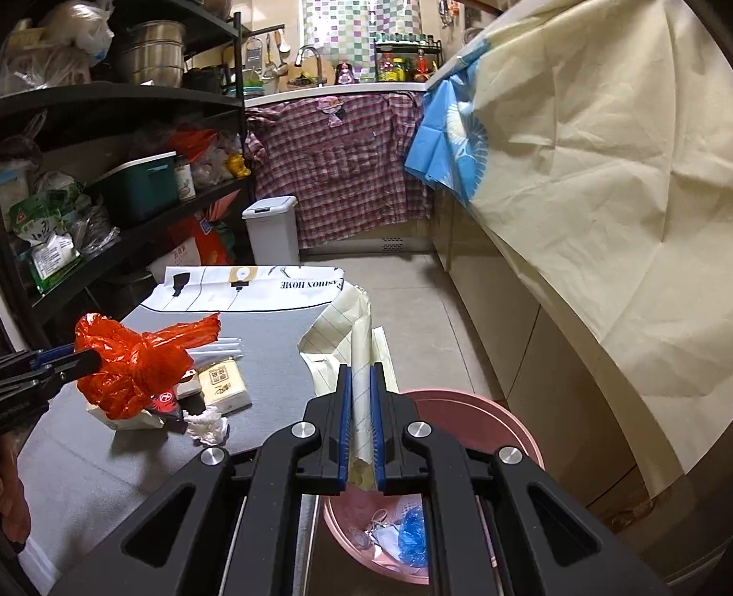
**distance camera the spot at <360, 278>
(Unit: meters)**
roughly 1.276 m

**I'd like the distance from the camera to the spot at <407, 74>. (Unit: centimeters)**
roughly 134.1 cm

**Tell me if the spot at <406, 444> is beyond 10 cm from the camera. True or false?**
false

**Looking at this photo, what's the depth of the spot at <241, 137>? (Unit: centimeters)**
roughly 109.9 cm

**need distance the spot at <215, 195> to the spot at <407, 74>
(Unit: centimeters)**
roughly 129.7 cm

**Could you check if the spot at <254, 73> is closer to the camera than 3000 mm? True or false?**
true

